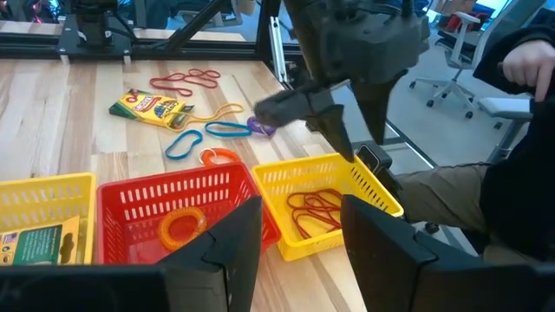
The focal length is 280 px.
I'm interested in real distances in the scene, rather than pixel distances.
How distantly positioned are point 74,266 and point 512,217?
2.735 ft

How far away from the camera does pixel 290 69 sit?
0.760 meters

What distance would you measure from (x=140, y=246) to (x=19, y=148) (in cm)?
22.9

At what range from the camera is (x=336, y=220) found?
0.366 m

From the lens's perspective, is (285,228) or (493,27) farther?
(493,27)

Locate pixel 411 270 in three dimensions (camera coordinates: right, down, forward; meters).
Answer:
(0.029, 0.024, 0.061)

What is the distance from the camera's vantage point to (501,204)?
65.3cm

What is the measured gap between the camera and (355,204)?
0.095 metres

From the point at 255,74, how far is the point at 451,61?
250.7 centimetres

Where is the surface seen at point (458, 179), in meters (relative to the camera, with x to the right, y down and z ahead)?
(0.482, 0.057, 0.750)

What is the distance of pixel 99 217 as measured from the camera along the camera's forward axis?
9.70 inches

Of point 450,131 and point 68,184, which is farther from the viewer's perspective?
point 450,131

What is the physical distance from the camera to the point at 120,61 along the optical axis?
22.62 inches

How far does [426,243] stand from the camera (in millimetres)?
67

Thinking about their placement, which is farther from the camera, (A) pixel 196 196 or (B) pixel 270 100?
(A) pixel 196 196

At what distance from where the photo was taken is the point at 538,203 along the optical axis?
585mm

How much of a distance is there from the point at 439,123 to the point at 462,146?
32.6 centimetres

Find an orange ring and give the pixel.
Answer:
(183, 226)
